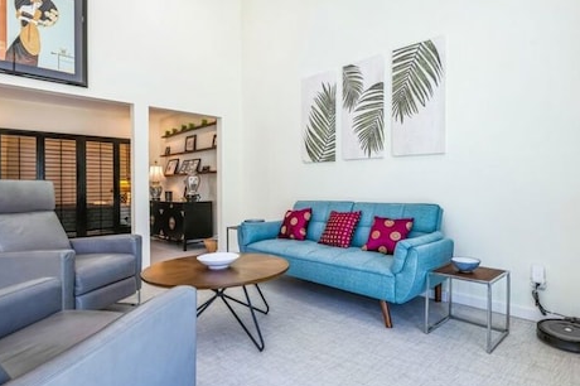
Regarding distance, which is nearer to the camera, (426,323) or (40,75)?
(426,323)

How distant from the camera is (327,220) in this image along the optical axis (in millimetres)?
3733

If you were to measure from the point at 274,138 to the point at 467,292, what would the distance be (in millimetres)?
2871

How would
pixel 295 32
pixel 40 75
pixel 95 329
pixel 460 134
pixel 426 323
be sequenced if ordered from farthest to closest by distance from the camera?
pixel 295 32 > pixel 40 75 > pixel 460 134 > pixel 426 323 > pixel 95 329

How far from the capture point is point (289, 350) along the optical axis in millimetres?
2315

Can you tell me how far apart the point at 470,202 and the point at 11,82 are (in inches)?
168

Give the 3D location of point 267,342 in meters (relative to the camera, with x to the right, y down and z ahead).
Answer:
(-0.14, 0.99, 2.43)

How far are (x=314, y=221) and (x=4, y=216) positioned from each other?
2598mm

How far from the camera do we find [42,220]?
10.3ft

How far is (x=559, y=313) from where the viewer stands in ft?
8.22

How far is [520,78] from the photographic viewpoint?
2.63m

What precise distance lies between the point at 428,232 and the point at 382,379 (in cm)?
141

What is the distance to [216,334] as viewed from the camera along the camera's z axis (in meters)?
2.58

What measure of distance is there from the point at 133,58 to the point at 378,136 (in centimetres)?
289

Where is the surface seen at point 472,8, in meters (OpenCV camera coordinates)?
(1.53, -1.55, 2.87)

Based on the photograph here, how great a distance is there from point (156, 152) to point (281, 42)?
424 cm

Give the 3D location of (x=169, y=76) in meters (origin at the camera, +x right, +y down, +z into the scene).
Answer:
(-1.44, -1.42, 4.47)

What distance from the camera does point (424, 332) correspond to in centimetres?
251

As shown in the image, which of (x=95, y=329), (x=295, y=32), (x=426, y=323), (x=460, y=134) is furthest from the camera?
(x=295, y=32)

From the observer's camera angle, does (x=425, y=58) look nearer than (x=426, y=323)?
No

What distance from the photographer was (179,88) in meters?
4.57

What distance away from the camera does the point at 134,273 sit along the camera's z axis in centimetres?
310

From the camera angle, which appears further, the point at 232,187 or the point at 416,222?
the point at 232,187
